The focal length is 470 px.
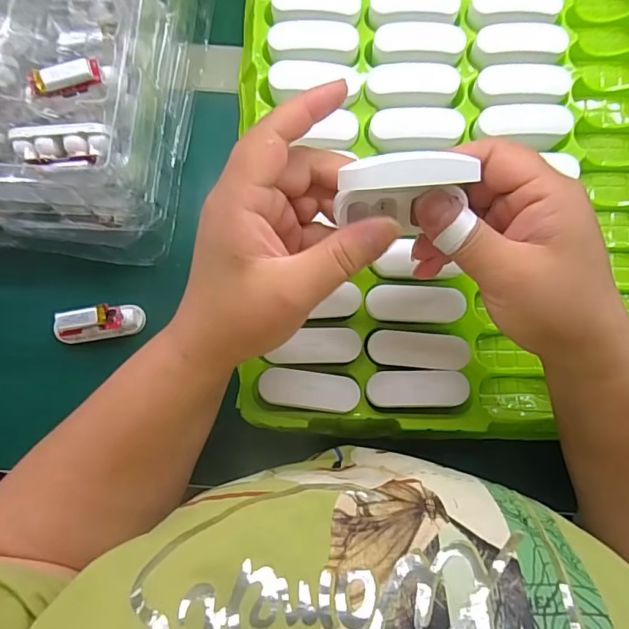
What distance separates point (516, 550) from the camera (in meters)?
0.204

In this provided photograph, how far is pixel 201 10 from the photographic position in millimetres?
373

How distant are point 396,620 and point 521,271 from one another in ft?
0.522

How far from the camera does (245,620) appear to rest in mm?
190

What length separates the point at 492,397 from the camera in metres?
0.342

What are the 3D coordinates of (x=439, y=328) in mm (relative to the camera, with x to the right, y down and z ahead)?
(87, 10, 327)

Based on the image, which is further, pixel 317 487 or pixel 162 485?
pixel 162 485

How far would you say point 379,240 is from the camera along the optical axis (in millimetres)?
220

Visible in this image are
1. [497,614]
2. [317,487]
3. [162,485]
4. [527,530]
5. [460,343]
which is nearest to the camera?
[497,614]

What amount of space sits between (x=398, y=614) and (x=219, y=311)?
0.499 ft

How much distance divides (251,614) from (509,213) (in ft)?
0.707

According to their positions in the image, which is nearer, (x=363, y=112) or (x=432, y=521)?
(x=432, y=521)

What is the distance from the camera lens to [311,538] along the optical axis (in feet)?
0.708

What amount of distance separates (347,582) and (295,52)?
1.101ft

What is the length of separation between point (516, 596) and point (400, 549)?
1.92 inches

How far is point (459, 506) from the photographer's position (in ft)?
0.744

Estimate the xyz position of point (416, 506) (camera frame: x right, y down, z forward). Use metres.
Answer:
(0.049, 0.092, 0.225)

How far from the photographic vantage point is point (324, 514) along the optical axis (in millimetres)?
226

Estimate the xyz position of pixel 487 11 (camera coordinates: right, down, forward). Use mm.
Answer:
(127, -222, 343)

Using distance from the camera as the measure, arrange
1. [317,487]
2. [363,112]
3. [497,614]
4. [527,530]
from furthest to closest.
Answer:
1. [363,112]
2. [317,487]
3. [527,530]
4. [497,614]

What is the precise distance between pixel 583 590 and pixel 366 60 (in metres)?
0.348

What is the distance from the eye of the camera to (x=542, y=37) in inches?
13.13

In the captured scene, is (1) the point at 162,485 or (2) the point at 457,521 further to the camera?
(1) the point at 162,485
